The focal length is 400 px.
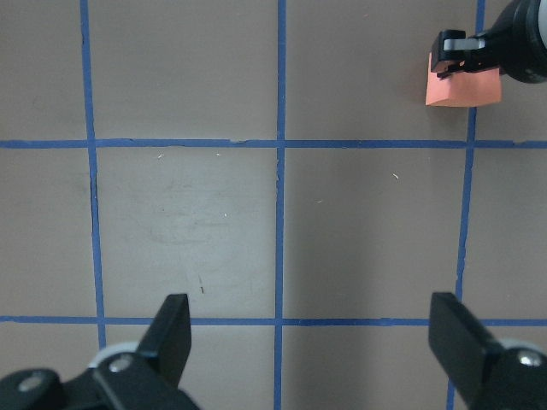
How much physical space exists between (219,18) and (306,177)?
22.1cm

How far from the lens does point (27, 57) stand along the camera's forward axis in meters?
0.492

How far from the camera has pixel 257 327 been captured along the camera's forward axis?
543 millimetres

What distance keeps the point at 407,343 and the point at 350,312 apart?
3.57 inches

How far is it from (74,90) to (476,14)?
50.3 cm

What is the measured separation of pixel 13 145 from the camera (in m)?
0.508

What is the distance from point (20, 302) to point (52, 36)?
35.1 centimetres

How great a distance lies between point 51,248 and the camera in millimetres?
527

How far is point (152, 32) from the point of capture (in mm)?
487

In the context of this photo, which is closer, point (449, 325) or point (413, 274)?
point (449, 325)

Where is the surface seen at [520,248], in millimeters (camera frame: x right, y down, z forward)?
(317, 60, 527)

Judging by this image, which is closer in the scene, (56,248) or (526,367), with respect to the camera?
(526,367)

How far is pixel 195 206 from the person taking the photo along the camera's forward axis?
20.43 inches

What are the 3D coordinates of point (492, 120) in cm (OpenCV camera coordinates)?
(26.7, -10.4, 50.2)

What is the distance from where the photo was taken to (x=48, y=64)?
493 mm

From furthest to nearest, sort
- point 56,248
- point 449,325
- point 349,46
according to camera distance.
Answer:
point 56,248, point 349,46, point 449,325

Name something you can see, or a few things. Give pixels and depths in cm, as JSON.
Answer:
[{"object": "orange block", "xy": [461, 84], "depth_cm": 43.6}]

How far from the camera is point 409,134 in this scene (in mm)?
505
